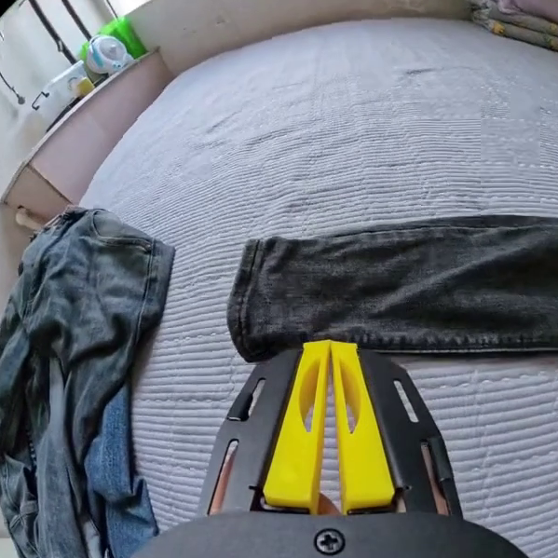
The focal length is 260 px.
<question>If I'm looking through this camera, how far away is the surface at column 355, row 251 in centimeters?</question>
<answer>about 26.2 centimetres</answer>
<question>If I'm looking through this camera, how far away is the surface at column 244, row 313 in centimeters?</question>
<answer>about 25.0 centimetres</answer>
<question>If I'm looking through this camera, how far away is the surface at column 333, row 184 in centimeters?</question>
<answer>about 35.5 centimetres</answer>
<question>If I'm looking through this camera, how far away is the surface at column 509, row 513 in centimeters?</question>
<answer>about 9.5 centimetres</answer>
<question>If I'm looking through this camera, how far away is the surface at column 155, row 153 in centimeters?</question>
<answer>about 71.1 centimetres</answer>
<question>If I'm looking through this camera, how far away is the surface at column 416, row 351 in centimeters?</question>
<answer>about 20.1 centimetres</answer>
